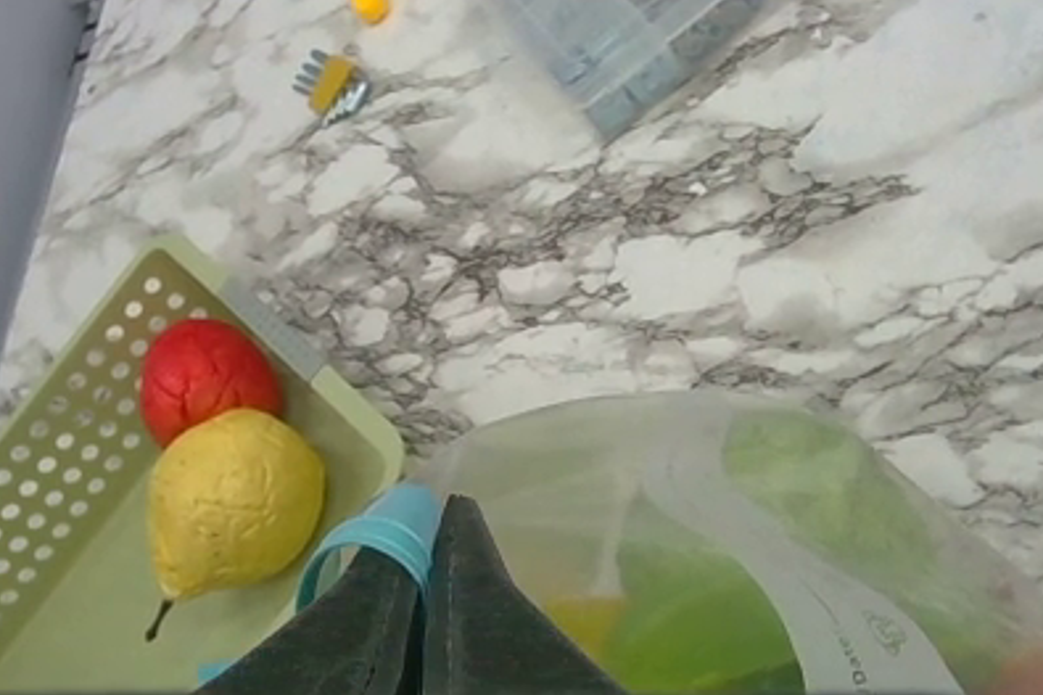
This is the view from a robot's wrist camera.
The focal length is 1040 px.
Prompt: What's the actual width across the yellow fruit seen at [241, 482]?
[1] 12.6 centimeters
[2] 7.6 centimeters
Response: [2] 7.6 centimeters

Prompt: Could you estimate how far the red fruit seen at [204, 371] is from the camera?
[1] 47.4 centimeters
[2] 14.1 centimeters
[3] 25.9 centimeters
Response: [1] 47.4 centimeters

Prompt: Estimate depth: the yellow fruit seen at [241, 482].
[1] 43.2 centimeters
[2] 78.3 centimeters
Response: [1] 43.2 centimeters

